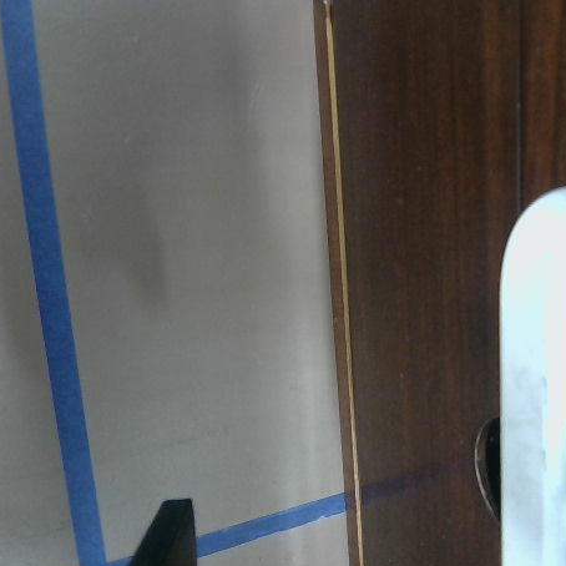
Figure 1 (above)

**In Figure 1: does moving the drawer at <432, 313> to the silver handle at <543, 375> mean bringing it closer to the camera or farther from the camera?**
closer

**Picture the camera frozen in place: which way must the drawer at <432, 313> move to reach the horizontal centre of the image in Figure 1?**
left

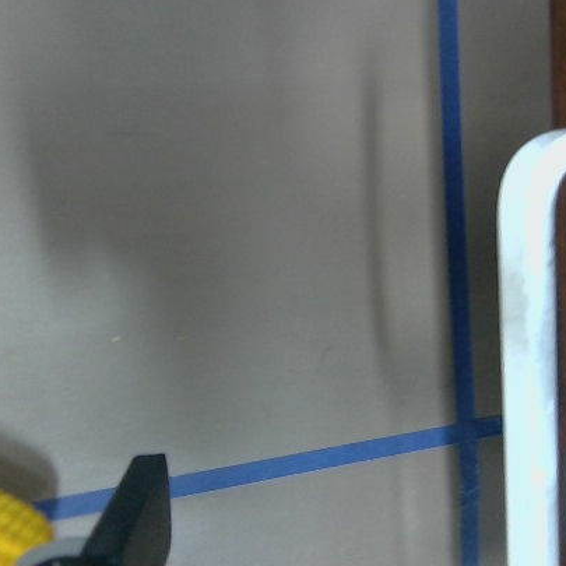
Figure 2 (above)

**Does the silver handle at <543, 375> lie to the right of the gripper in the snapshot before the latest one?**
yes

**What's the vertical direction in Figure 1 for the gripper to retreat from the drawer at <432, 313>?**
down

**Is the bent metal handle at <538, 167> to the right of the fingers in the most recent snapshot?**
yes

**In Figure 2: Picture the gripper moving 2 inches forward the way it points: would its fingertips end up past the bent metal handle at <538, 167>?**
yes

